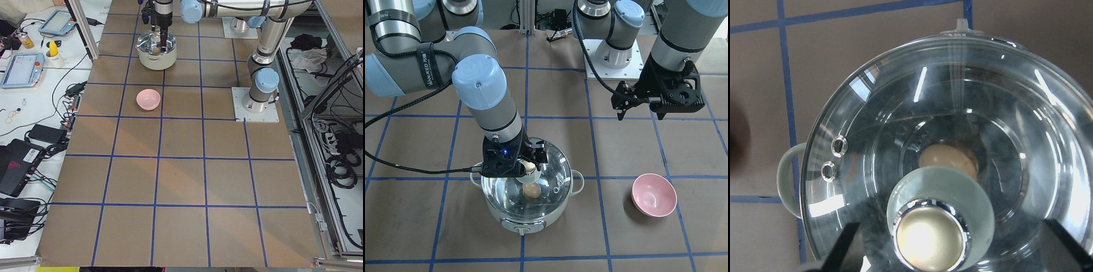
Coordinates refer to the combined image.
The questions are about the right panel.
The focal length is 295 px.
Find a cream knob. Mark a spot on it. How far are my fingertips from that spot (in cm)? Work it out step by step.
Where the fingertips would meet: pixel (949, 227), depth ≈ 16.0 cm
Cream knob: pixel (929, 239), depth ≈ 15.4 cm
Forward = object depth - fingertip depth = 15.4 - 16.0 = -0.6 cm
Right of the fingertips ≈ -1.1 cm
Down from the fingertips ≈ 0.4 cm
Straight-line distance = √(forward² + right² + down²) = √((-0.6)² + (-1.1)² + 0.4²) = 1.3 cm
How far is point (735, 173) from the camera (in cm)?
42.0
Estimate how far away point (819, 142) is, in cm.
23.7
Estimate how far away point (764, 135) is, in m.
0.405
